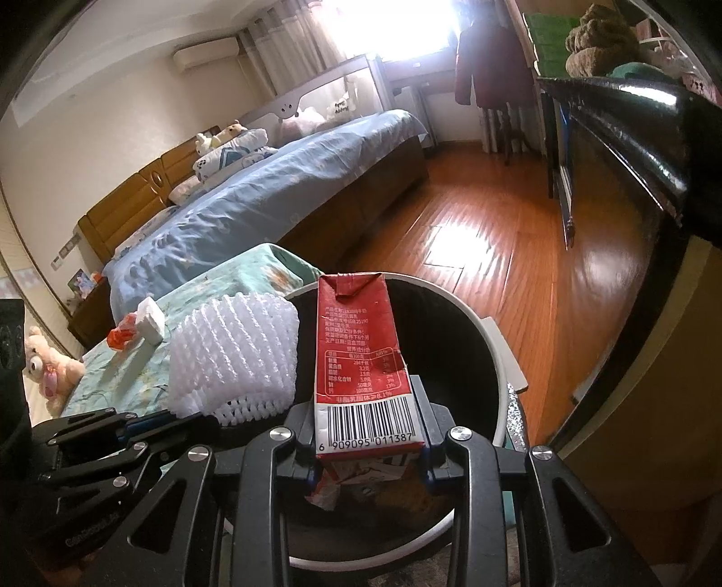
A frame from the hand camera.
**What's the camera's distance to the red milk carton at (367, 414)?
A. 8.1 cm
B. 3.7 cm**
A.

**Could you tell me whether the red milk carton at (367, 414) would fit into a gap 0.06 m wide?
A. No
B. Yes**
B.

